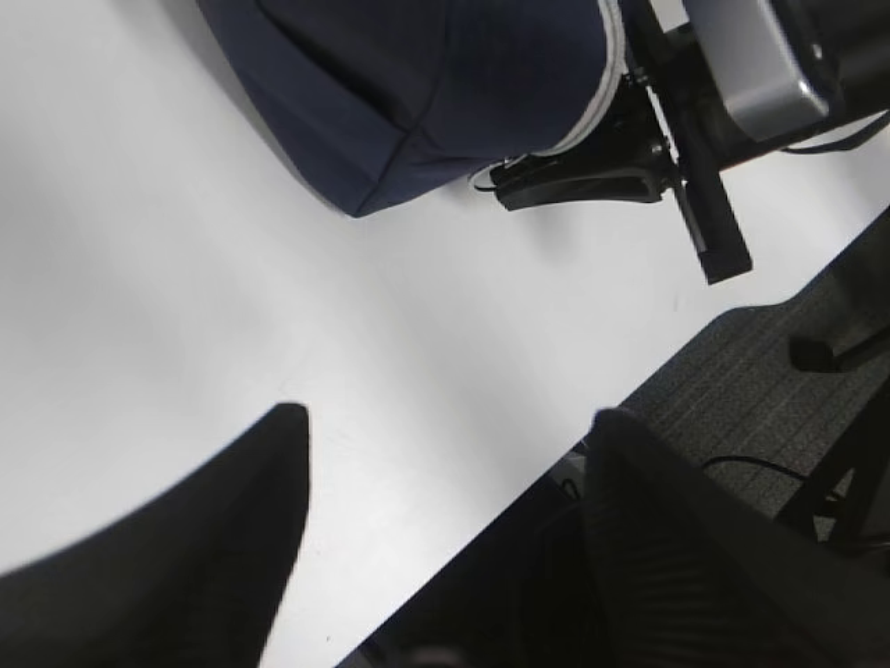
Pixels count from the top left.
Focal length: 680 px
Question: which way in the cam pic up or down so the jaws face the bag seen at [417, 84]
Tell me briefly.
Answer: It's up.

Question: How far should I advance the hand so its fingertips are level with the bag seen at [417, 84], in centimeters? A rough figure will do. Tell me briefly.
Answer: 13 centimeters ahead.

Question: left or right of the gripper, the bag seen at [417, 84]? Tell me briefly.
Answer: It's left for the bag seen at [417, 84].

